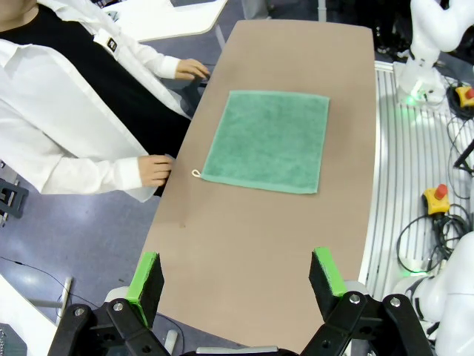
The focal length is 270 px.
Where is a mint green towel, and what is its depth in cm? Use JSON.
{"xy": [269, 139], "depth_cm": 79.6}
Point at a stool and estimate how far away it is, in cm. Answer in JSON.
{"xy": [13, 209], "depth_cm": 215.2}
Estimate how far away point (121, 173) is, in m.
0.70
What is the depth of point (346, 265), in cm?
60.8
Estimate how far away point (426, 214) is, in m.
0.72
